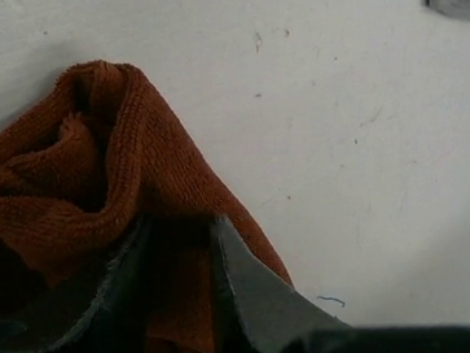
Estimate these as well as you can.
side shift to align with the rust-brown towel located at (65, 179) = Left: 2.8 centimetres
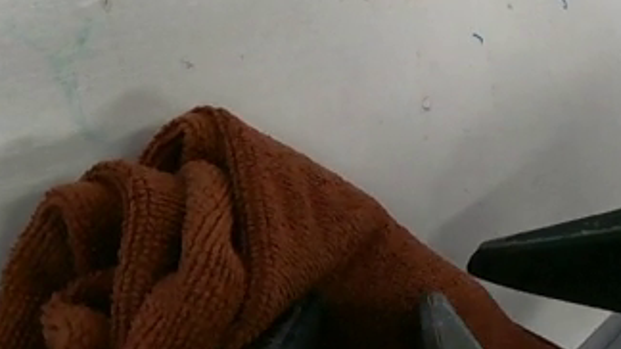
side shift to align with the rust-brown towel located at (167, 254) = Left: 3.0 centimetres
